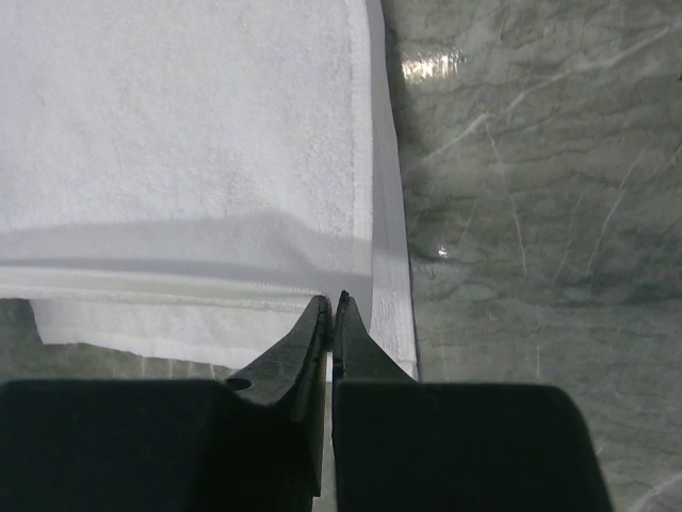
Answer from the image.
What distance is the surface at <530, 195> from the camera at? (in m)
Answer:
0.167 m
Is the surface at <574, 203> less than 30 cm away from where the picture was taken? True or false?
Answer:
true
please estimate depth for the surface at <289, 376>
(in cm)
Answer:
8.0 cm
